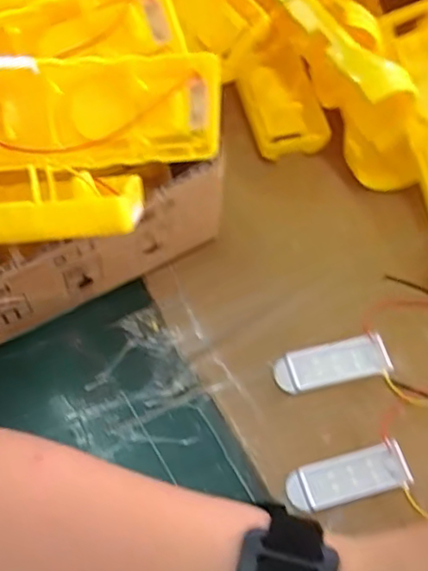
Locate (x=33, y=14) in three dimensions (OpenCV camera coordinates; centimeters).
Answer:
(-7.8, -11.3, 27.5)

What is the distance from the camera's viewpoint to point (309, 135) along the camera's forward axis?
38.1 cm

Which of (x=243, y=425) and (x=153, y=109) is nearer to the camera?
(x=153, y=109)

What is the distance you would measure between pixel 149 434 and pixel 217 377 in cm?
4.7

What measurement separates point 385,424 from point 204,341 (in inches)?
3.95

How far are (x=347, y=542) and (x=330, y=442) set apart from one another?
0.076m

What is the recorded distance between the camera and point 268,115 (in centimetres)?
38.7

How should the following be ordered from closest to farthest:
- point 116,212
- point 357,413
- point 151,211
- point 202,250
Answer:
point 116,212
point 151,211
point 357,413
point 202,250

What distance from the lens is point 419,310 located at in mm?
340

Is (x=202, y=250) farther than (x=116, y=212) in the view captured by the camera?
Yes

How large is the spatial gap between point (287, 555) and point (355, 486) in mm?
83

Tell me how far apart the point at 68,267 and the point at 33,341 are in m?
0.061

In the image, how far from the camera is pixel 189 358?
12.64 inches

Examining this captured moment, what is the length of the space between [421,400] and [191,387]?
0.116 meters

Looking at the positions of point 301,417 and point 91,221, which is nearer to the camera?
point 91,221

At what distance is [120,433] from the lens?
0.980ft

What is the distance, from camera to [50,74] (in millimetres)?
248

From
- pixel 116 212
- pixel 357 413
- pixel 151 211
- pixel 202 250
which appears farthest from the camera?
pixel 202 250

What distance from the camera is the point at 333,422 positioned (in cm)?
30.5

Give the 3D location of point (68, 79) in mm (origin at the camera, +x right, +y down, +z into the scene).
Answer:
(-59, -80, 254)

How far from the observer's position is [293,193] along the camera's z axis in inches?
14.79

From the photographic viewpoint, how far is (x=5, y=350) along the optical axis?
0.313 m

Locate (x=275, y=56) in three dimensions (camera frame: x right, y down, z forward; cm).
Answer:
(3.7, -13.8, 40.8)
